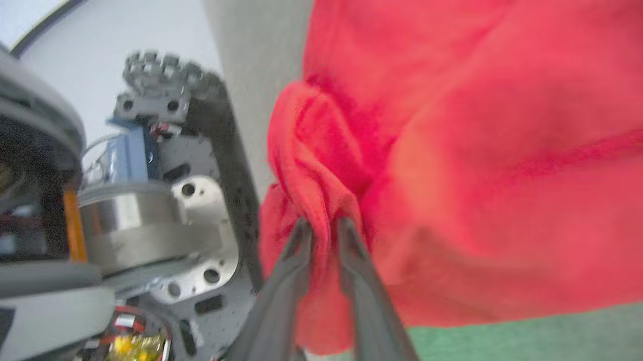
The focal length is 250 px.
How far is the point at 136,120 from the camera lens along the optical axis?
1.448 feet

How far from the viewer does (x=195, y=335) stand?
38.3cm

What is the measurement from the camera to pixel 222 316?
378mm

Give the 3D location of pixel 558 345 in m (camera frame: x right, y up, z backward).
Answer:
(0.097, -0.067, -0.094)

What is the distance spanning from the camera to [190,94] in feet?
1.387

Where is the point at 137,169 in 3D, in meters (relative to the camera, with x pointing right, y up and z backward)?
(-0.320, 0.019, -0.425)

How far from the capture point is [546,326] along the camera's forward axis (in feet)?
0.315

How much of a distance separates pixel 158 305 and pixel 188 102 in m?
0.339

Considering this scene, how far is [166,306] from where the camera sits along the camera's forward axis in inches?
15.52

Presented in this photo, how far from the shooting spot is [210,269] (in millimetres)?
389

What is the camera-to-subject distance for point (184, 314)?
389mm

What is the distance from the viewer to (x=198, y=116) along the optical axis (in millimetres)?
428

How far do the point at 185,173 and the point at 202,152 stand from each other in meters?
0.054

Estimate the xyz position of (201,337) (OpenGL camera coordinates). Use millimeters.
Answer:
(-187, -246, -381)
